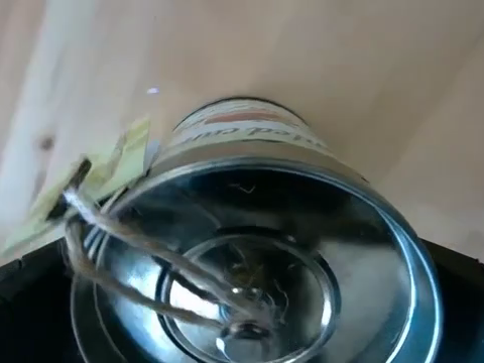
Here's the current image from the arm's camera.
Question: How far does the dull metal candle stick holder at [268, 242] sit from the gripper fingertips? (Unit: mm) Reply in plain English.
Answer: Straight-line range from the fingertips to the dull metal candle stick holder at [268, 242]: 40 mm.

